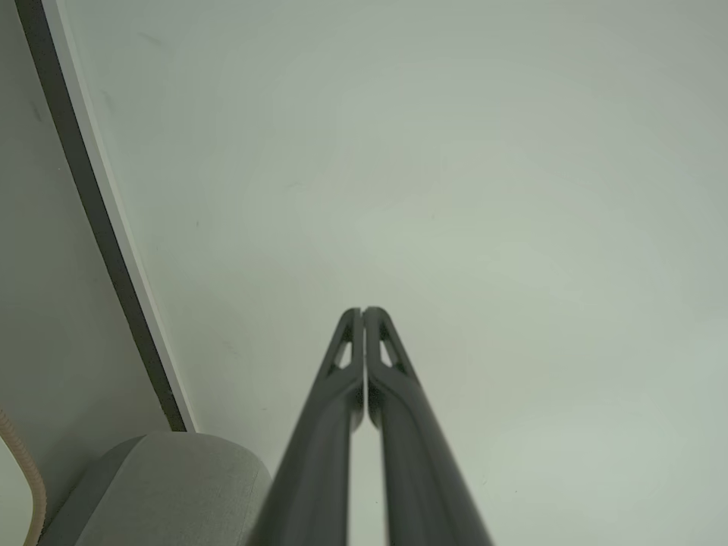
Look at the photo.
Compared with point 630,133, is point 562,286 farther from the camera? (yes/no) yes
Quick one: depth of point 120,121? Round it. Say it as you would aloud. fifty-eight centimetres
What's the range from the camera to point 657,36? Round it. Say it as you would aloud. fifty-one centimetres
What's the camera's distance to point 625,506? Round it. Say it as you would aloud. one hundred six centimetres
Point 630,133 is how far from point 657,36? Round it. Say it as you would aloud. thirteen centimetres
How far does the camera sit from point 271,186? Round it. Say it as you would aloud. sixty-three centimetres
Point 717,445 is how far from the camera? Round it. Say it as you would aloud. ninety-two centimetres
How far is it from point 271,186 over to point 120,121? Round it. Say it as you would aloud. twenty-six centimetres
